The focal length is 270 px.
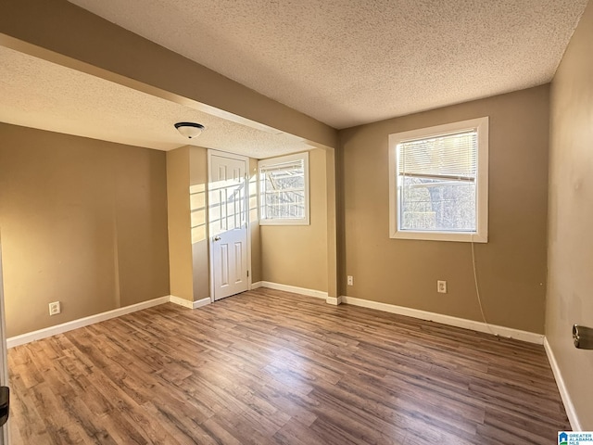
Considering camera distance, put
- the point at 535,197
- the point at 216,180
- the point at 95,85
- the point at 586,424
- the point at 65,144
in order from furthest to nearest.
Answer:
the point at 216,180 > the point at 65,144 > the point at 535,197 > the point at 95,85 > the point at 586,424

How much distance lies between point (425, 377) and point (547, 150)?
224 centimetres

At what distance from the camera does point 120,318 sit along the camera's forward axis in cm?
350

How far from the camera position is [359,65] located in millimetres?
2062

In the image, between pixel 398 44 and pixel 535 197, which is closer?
pixel 398 44

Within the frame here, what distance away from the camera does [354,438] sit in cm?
156

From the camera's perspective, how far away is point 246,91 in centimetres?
238

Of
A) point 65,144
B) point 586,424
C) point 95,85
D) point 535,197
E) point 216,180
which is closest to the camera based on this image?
point 586,424

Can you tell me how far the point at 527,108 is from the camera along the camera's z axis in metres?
2.51

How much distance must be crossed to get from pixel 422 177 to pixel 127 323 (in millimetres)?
3909

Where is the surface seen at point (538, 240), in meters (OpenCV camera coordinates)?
(2.22, 0.17, 2.51)

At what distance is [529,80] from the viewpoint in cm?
234

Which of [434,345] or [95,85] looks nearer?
[95,85]

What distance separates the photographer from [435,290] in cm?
307

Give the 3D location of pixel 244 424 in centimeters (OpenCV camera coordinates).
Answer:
(-32, 124, 168)

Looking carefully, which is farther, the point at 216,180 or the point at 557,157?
the point at 216,180

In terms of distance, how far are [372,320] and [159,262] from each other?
3.06 metres

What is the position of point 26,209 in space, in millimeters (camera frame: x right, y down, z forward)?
(-2858, -142, 2896)

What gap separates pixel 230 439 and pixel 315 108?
2883 mm

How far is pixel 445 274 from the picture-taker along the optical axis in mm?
3002

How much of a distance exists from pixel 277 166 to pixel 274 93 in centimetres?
208

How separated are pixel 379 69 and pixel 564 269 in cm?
193

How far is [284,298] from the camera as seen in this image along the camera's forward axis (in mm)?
4117
